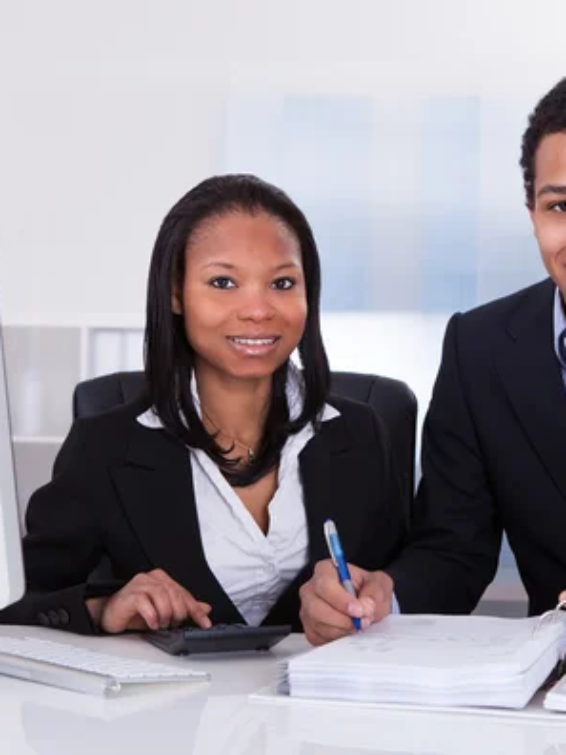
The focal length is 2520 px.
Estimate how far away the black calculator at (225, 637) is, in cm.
241.9
